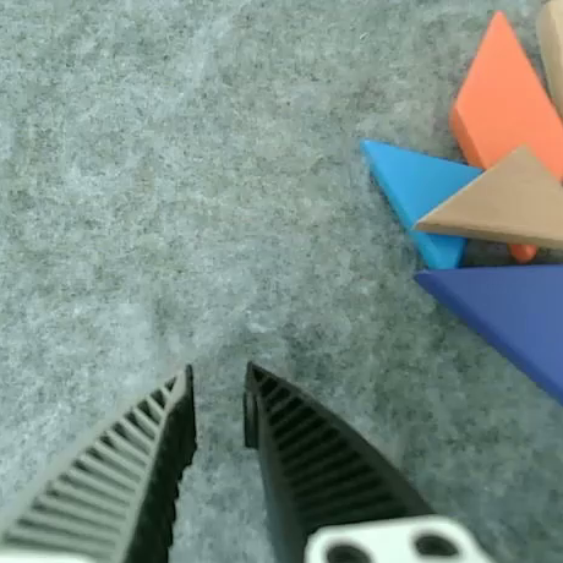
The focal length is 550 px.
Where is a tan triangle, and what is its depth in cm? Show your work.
Location: (515, 207)
Edges: (512, 243), (526, 147)
Apparent size = √((526 − 512)² + (243 − 147)²) = 97 px
Physical size ≈ 2.7 cm
Distance from the camera = focal length × physical size / apparent size = 550 × 2.7 / 97 = 15.3 cm
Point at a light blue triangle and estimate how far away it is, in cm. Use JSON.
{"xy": [411, 184], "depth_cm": 15.2}
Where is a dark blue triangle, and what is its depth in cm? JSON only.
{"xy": [547, 324], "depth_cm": 14.0}
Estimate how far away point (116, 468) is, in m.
0.096
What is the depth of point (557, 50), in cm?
16.5
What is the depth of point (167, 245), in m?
0.160
